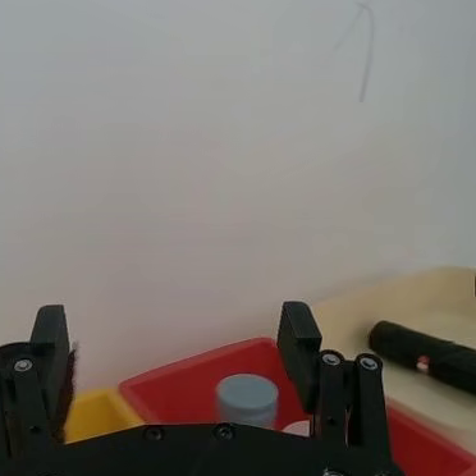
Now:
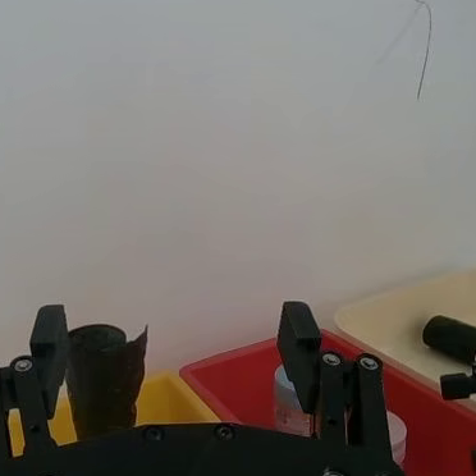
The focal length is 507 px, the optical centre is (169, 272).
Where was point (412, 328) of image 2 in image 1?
[358, 334]
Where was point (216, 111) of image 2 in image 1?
[156, 111]
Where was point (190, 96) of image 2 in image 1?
[127, 94]
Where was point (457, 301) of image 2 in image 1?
[400, 306]
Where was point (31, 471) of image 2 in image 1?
on the gripper
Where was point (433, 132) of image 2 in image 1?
[376, 136]
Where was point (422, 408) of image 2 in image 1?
hidden
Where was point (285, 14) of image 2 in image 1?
[227, 11]
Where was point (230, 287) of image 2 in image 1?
[173, 295]
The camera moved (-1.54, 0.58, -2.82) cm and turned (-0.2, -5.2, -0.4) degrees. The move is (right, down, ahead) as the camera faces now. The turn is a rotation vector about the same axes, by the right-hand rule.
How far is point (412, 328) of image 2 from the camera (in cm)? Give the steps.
Match in image 1: (358, 334)
Lens distortion: small
Without the rotation = (358, 334) rotated by (0.2, 5.2, 0.4) degrees = (412, 336)
Parallax in y = 336 − 328 = 8 px, too small to triangulate
Depth ≈ 64.1 cm
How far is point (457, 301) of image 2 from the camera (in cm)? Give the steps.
Match in image 1: (400, 306)
Lens distortion: small
Without the rotation = (400, 306) rotated by (0.2, 5.2, 0.4) degrees = (458, 308)
Parallax in y = 308 − 301 = 7 px, too small to triangulate
Depth ≈ 67.1 cm
